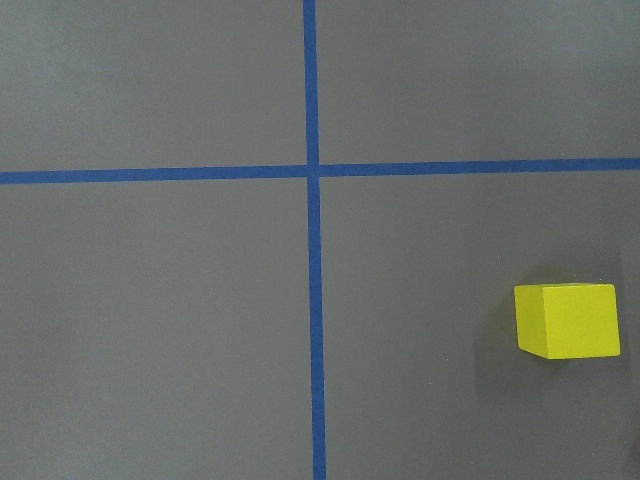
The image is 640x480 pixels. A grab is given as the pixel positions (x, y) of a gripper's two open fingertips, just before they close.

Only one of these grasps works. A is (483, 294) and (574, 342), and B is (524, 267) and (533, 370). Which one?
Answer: B

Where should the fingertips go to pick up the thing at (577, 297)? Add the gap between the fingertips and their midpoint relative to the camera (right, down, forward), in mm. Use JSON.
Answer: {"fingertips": [[558, 374], [565, 261]], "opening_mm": 84, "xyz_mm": [182, 57, 349]}

